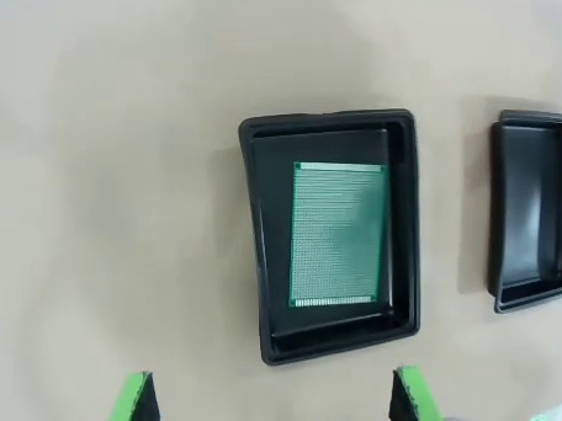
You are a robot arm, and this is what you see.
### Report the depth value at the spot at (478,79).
That's 37.5 centimeters.

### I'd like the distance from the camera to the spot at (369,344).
Close to 35.3 centimeters.

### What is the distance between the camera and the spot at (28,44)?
Maybe 28.5 centimeters.

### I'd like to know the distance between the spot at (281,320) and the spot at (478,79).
That's roughly 28.5 centimeters.

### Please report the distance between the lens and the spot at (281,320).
Somewhere near 36.4 centimeters.

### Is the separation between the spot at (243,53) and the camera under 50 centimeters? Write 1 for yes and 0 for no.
1

